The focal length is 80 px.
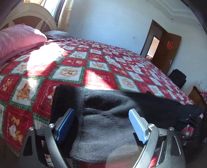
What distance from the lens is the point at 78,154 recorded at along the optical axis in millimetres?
68

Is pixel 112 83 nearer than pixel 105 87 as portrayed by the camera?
No

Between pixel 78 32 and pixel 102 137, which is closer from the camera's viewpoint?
pixel 102 137

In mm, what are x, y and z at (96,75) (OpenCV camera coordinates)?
(-13, -38, 236)

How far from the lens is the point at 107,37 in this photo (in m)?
1.94

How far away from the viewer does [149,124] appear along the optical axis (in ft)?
0.22

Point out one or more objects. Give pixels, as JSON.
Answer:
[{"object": "black bag", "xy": [177, 77]}, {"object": "pink pillow", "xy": [17, 38]}, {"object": "brown door", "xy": [166, 51]}]

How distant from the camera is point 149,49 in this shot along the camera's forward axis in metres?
3.62

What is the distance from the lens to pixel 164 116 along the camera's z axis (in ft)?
0.53

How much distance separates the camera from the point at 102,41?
201.6 cm

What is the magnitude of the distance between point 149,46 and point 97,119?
504.7 cm

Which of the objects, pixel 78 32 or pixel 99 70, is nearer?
pixel 99 70

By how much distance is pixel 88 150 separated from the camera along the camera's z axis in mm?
75

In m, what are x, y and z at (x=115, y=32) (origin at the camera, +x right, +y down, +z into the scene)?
(0.427, -1.618, 1.868)

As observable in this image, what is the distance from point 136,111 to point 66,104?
0.440 ft

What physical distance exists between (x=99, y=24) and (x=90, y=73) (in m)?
2.25

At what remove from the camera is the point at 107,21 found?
5.331 feet

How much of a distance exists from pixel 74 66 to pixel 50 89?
0.421 ft
